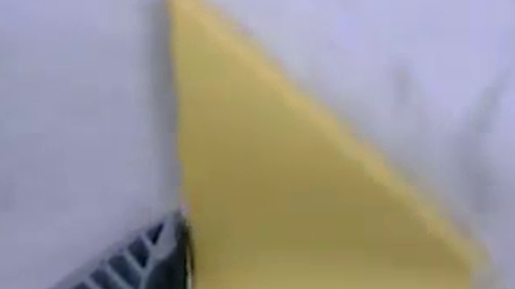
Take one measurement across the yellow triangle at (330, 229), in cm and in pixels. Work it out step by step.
Physical size ≈ 4.0 cm
Edges: (193, 240), (443, 220)
Apparent size = √((443 - 193)² + (240 - 220)²) = 251 px
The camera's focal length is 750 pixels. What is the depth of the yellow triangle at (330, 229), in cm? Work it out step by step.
Depth = focal length · physical size / apparent size = 750 · 4.0 / 251 = 12.0 cm
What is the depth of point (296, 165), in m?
0.114
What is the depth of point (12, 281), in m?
0.131
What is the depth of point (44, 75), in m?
0.116
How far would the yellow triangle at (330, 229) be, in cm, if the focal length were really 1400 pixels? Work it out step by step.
Depth = focal length · physical size / apparent size = 1400 · 4.0 / 251 = 22.3 cm
